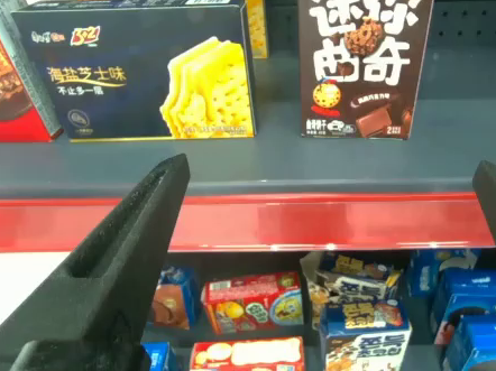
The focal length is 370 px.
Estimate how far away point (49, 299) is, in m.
0.072
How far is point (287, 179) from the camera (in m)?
0.254
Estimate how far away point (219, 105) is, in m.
0.285
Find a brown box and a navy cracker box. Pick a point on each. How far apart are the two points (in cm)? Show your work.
Brown box: at (367, 58), depth ≈ 26.0 cm
Navy cracker box: at (135, 68), depth ≈ 26.7 cm
Gap across the image ≈ 16.8 cm
Depth gap = 26.7 - 26.0 = 0.7 cm
Straight-line distance = sqrt(gap across the image^2 + depth gap^2) = sqrt(16.8^2 + 0.7^2) = 16.8 cm
